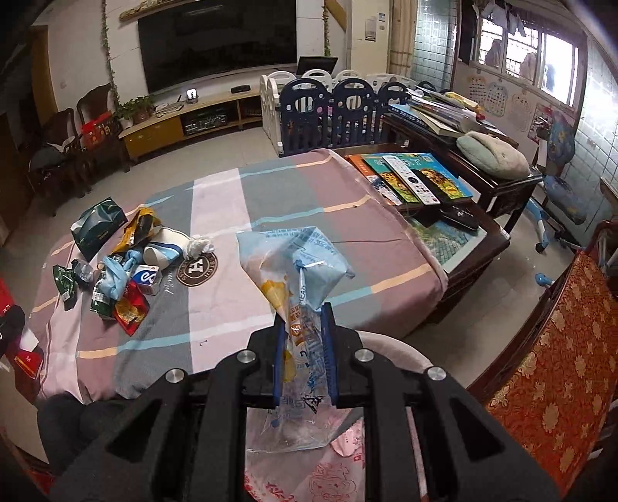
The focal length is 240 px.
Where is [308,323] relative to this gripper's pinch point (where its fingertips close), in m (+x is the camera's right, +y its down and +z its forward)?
(0.000, -0.002, -0.018)

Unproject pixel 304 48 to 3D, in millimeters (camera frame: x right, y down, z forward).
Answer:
(-25, -2331, 2007)

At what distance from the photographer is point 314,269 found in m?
0.116

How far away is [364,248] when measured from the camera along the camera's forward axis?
421 mm

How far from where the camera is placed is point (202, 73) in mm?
1820

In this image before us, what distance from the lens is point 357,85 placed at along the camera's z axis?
141.8cm

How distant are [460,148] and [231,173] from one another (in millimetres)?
672

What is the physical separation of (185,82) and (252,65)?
0.750 metres

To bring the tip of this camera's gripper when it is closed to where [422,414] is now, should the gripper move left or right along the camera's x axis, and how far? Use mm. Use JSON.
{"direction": "right", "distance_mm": 37}

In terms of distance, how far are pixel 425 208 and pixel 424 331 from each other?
0.528m

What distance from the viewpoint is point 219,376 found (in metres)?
0.066

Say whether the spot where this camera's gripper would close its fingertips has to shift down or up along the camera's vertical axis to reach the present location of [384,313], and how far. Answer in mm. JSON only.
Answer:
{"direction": "down", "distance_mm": 58}

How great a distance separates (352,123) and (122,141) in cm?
216.7

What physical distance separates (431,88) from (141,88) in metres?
3.244

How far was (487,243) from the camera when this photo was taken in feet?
1.423

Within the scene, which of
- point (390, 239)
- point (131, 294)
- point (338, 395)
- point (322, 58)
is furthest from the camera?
point (322, 58)

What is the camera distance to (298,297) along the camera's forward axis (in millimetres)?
111

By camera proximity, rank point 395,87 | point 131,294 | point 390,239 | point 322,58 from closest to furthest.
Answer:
point 131,294 < point 390,239 < point 395,87 < point 322,58

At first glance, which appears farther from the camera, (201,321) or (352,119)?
(352,119)

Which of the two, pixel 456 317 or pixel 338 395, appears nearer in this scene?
pixel 338 395

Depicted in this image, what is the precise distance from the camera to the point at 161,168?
1.761 meters

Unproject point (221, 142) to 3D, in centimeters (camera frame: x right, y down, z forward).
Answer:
(-81.0, -103.8, 200.5)

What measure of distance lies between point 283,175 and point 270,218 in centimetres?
17.6

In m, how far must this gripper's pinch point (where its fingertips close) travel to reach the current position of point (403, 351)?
0.223

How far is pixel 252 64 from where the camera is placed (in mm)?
1960

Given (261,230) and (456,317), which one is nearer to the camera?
(261,230)

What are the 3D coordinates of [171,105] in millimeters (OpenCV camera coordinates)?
(-1401, -1517, 1838)
